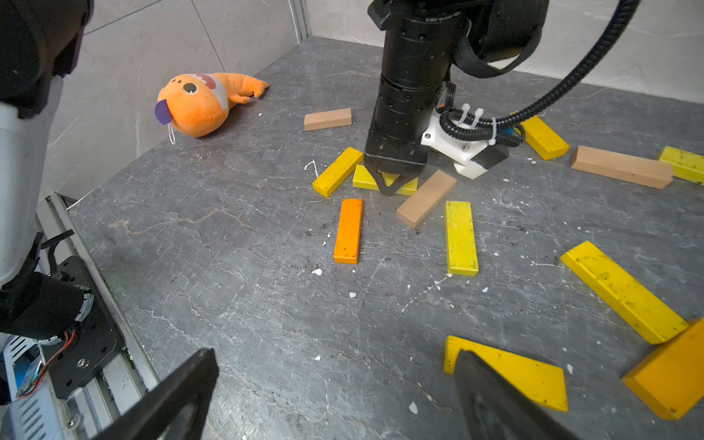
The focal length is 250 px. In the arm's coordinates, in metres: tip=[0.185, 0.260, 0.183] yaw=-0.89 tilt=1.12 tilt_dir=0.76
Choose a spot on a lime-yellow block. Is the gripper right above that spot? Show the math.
Lime-yellow block: at (363, 180)
Spot straight below the gripper: (368, 395)
Offset right in the image ≈ 0.008 m, ignoring height (the point only appears left of the landing spot because of the viewpoint)
Offset up in the image ≈ 0.234 m
Image right, in the arm's axes = (cos(yaw), sin(yaw)) = (cos(-0.89), sin(-0.89)) = (0.629, -0.777)
Image up, in the arm's axes = (-sin(yaw), cos(yaw)) = (0.777, 0.629)
Move = offset right × image right + offset up × image up = 0.008 × (0.629, -0.777) + 0.234 × (0.777, 0.629) = (0.187, 0.141) m
New position = tip + move = (0.185, 0.260) + (0.187, 0.141) = (0.372, 0.401) m
Distance to move = √(0.187² + 0.141²) = 0.234 m
Lined up (within 0.02 m)? 0.234 ≥ 0.02, so no
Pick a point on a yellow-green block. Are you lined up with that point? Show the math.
Yellow-green block: at (326, 184)
Spot straight below the gripper: (368, 395)
Offset right in the image ≈ -0.047 m
Offset up in the image ≈ 0.244 m
Image right, in the arm's axes = (cos(yaw), sin(yaw)) = (cos(-0.89), sin(-0.89)) = (0.629, -0.777)
Image up, in the arm's axes = (-sin(yaw), cos(yaw)) = (0.777, 0.629)
Move = offset right × image right + offset up × image up = -0.047 × (0.629, -0.777) + 0.244 × (0.777, 0.629) = (0.160, 0.190) m
New position = tip + move = (0.185, 0.260) + (0.160, 0.190) = (0.345, 0.450) m
Distance to move = √(0.160² + 0.190²) = 0.248 m
Lined up (within 0.02 m)? 0.248 ≥ 0.02, so no
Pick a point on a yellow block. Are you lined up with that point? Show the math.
Yellow block: at (607, 271)
Spot straight below the gripper: (368, 395)
Offset right in the image ≈ 0.244 m
Offset up in the image ≈ 0.097 m
Image right, in the arm's axes = (cos(yaw), sin(yaw)) = (cos(-0.89), sin(-0.89)) = (0.629, -0.777)
Image up, in the arm's axes = (-sin(yaw), cos(yaw)) = (0.777, 0.629)
Move = offset right × image right + offset up × image up = 0.244 × (0.629, -0.777) + 0.097 × (0.777, 0.629) = (0.229, -0.129) m
New position = tip + move = (0.185, 0.260) + (0.229, -0.129) = (0.414, 0.131) m
Distance to move = √(0.229² + (-0.129)²) = 0.263 m
Lined up (within 0.02 m)? 0.263 ≥ 0.02, so no
